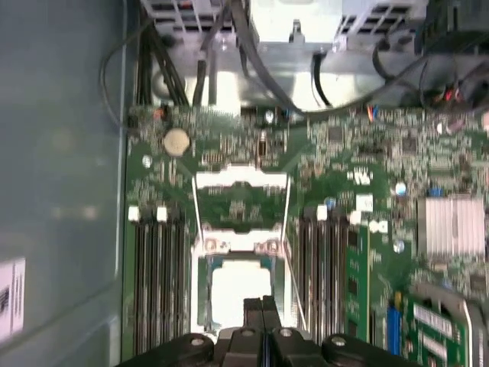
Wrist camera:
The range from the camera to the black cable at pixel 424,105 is 23.1 centimetres.
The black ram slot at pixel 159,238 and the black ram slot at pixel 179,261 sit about 2.3 centimetres from each other.
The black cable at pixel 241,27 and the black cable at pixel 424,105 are 15.5 centimetres apart.
